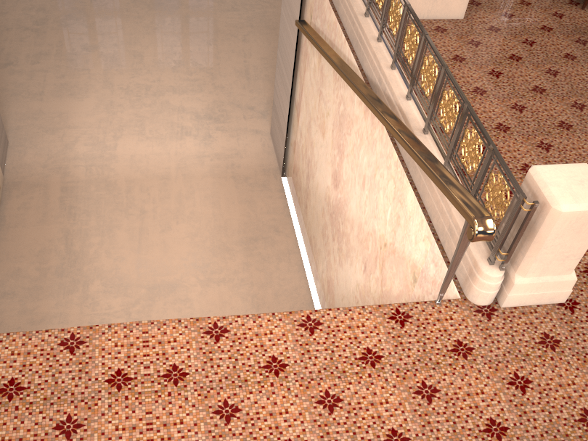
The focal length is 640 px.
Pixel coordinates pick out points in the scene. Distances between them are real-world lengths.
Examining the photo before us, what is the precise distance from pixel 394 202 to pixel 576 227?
5.70 ft

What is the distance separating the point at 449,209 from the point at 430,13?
10.4ft

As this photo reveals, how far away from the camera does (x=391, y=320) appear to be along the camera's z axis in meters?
3.91

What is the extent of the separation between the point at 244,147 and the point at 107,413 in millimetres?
7085

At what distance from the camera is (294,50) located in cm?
830

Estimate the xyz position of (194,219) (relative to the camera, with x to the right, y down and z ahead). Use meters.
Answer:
(-1.35, -0.01, 8.73)

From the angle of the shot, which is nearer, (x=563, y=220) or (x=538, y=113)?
(x=563, y=220)

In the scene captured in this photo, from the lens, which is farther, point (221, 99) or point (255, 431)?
point (221, 99)

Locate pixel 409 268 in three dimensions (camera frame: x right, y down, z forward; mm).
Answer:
(883, 367, 4955)

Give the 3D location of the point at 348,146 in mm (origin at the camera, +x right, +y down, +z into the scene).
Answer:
(529, -709, 6419)

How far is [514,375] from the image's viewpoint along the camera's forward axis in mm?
3696

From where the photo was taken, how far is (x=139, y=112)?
10402 mm

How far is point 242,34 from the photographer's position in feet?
41.0

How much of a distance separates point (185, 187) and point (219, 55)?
11.9 feet

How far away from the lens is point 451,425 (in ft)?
11.2

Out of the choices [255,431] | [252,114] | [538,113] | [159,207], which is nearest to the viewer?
[255,431]

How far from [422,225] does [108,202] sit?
5.40 meters

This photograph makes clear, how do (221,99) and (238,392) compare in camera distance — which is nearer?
(238,392)

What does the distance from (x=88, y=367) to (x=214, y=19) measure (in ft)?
34.3

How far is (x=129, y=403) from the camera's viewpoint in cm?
329

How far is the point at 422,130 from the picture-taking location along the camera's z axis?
497 cm

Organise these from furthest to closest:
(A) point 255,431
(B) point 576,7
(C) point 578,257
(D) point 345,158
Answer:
(B) point 576,7 > (D) point 345,158 > (C) point 578,257 > (A) point 255,431

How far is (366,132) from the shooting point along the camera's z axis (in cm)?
586
